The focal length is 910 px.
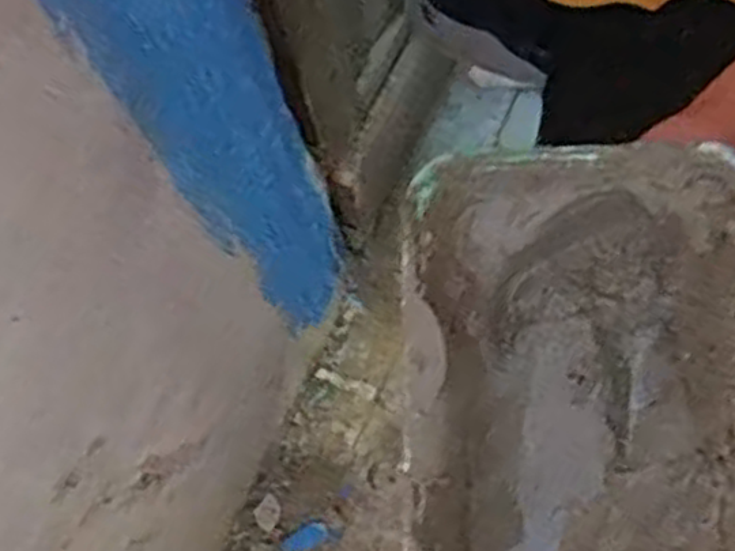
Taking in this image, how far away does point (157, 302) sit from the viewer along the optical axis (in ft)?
2.629

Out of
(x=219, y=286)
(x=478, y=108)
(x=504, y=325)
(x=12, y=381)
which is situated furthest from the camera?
(x=478, y=108)

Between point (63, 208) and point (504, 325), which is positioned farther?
point (63, 208)

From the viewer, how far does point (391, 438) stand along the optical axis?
1.223m

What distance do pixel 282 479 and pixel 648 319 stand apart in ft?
3.144

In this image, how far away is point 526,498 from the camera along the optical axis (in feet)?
1.057

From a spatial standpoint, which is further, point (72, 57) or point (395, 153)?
point (395, 153)

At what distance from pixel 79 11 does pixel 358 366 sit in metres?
0.761

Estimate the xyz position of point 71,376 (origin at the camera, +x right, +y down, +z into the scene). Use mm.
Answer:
(-224, 79, 714)

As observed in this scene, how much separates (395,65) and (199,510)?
0.589 metres

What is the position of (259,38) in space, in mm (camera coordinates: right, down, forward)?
(-89, -200, 826)

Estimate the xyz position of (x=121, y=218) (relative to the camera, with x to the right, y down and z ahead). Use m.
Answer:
(-0.180, -0.040, 0.706)

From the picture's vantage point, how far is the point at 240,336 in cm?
99.6

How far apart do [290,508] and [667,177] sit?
993 mm

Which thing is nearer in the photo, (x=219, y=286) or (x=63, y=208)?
(x=63, y=208)

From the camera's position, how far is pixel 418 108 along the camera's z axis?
126.8 centimetres

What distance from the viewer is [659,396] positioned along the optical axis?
0.317 meters

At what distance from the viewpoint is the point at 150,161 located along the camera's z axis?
2.342ft

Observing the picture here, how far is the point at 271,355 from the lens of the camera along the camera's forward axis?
1.112 meters

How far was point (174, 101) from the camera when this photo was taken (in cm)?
71.1

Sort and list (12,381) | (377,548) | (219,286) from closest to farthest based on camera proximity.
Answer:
1. (12,381)
2. (219,286)
3. (377,548)

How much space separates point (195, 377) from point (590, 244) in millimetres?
654
